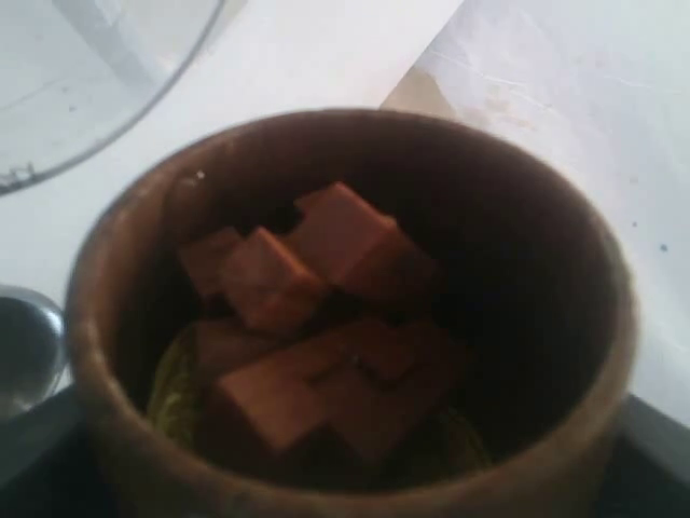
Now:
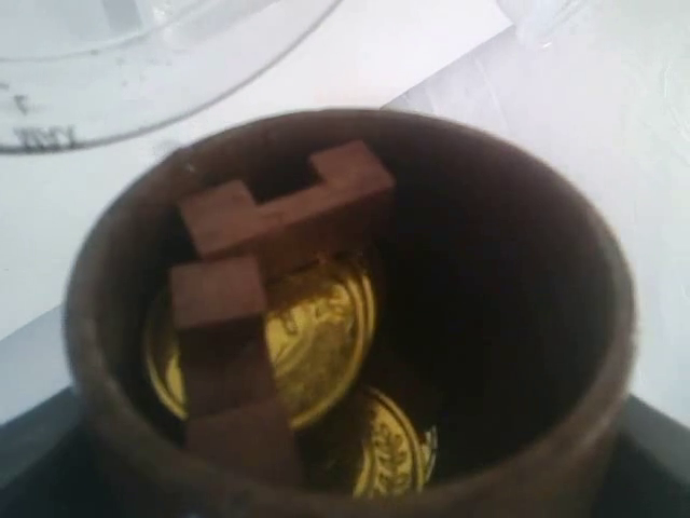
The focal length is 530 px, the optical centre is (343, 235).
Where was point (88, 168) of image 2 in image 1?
hidden
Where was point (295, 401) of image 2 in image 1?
moved
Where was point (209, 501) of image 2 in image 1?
on the gripper
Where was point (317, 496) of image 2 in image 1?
on the gripper
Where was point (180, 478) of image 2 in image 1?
on the gripper
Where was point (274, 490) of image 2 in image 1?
on the gripper
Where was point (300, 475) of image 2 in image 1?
on the gripper
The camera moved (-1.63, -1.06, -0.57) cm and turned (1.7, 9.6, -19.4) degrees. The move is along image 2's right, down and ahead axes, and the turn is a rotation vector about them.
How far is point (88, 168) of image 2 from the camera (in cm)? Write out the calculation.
Same point in image 1: hidden, so can't triangulate
Estimated depth ≈ 36.4 cm
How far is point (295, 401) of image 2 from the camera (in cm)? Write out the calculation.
Same point in image 1: it moved, so can't triangulate
Estimated depth ≈ 8.4 cm
